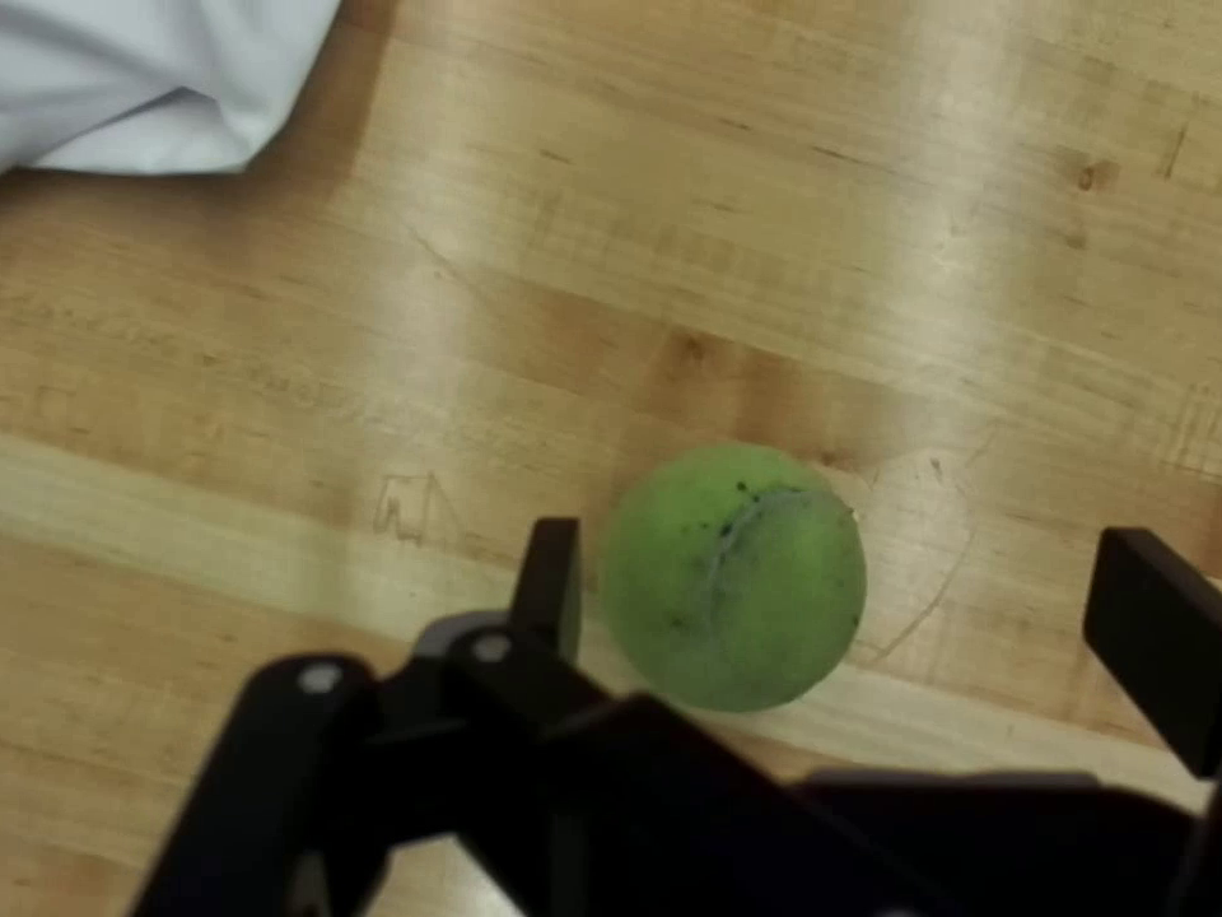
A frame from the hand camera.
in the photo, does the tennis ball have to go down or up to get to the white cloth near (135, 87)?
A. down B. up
B
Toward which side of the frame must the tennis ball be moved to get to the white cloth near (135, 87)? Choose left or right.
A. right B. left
B
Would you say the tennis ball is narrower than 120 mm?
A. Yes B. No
A
